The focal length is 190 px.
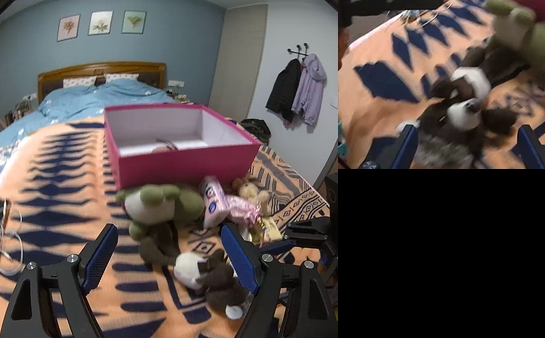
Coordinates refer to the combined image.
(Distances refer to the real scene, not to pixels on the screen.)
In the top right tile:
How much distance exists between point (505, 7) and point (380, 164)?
0.194m

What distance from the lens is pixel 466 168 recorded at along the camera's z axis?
139 millimetres

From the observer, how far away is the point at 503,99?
0.642ft

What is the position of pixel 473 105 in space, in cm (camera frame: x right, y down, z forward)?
(2.4, 1.5, 13.6)

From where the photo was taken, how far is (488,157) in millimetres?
156

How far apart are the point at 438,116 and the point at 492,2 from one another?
13.7 cm

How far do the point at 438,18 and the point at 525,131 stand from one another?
34.3 centimetres

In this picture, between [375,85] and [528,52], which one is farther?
[375,85]

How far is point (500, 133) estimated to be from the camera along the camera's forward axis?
0.170 m

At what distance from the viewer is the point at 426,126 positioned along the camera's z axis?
14.4 centimetres

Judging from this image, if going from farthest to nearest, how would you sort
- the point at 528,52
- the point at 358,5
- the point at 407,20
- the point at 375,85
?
1. the point at 407,20
2. the point at 375,85
3. the point at 528,52
4. the point at 358,5

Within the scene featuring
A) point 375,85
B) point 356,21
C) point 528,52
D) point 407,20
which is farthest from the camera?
point 356,21

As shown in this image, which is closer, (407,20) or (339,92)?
(339,92)

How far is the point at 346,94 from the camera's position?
310 millimetres

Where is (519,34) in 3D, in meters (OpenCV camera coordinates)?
(0.086, -0.056, 0.192)

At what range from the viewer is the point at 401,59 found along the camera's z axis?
32.5 centimetres

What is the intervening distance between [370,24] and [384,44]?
1.844 m

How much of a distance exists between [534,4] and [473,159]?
18.9 centimetres

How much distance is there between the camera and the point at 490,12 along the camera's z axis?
19.6 cm

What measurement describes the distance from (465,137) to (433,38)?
23.5 centimetres

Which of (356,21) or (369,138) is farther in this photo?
(356,21)

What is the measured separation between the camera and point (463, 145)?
13.7cm

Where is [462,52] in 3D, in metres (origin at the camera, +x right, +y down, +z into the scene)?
(0.031, -0.048, 0.277)
